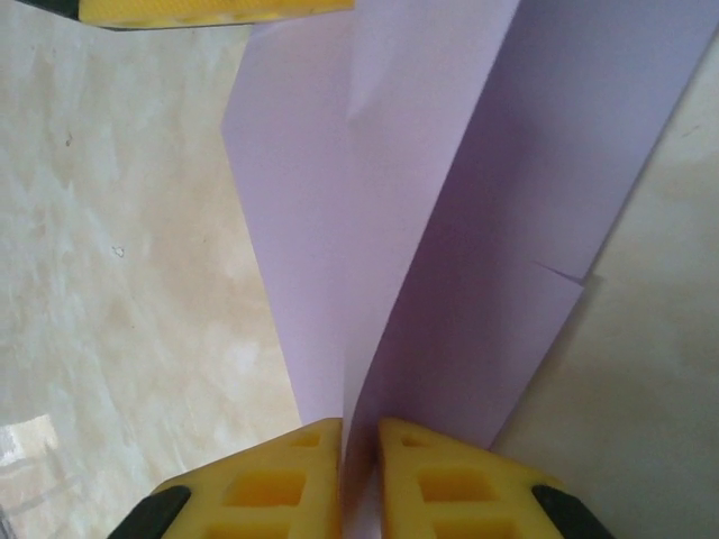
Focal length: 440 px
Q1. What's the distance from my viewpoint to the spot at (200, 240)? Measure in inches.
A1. 5.0 inches

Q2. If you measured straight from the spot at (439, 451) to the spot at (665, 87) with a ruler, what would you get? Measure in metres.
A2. 0.066 metres

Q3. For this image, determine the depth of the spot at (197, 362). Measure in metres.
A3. 0.131 metres

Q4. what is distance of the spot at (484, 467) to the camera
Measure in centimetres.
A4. 7.0 centimetres

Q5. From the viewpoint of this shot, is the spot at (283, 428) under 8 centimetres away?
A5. no

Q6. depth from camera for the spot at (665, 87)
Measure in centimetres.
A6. 6.4 centimetres

